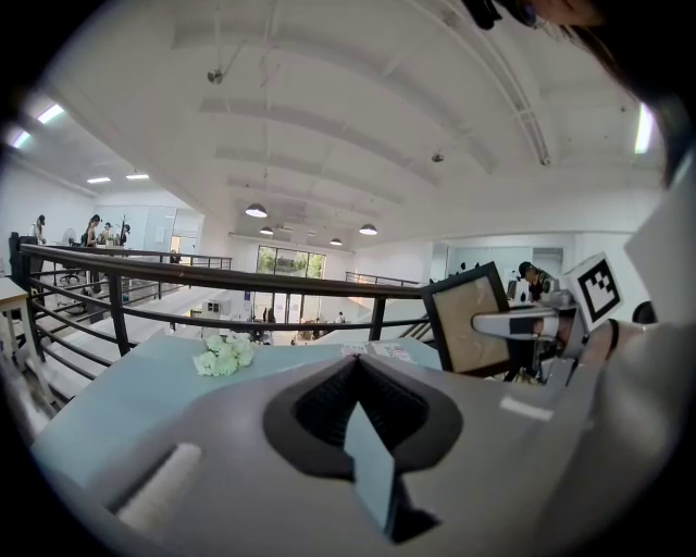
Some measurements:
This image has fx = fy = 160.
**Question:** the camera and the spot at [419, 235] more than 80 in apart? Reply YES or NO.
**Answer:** YES.

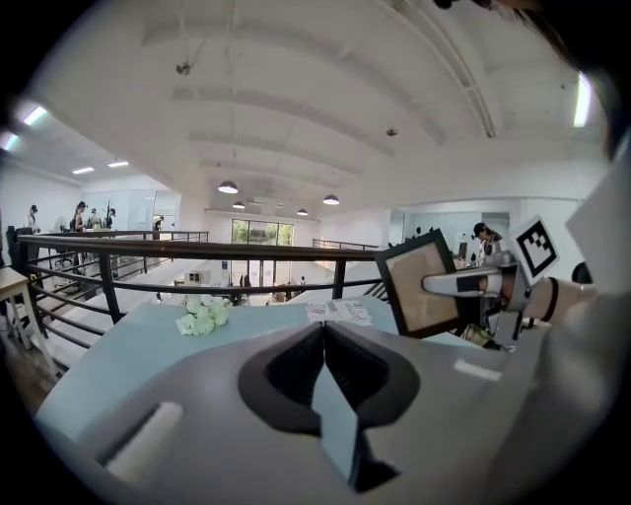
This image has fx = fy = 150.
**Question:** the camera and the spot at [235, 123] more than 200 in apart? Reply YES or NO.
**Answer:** NO.

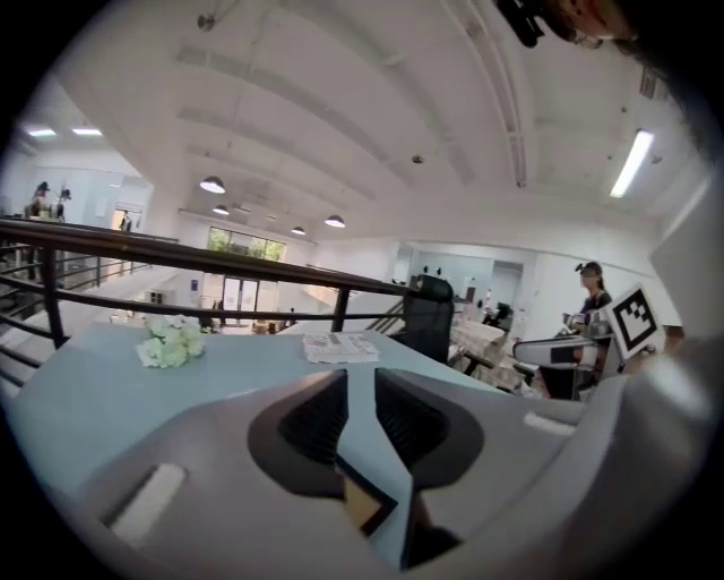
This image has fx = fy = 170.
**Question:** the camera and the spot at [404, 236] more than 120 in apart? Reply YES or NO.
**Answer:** YES.

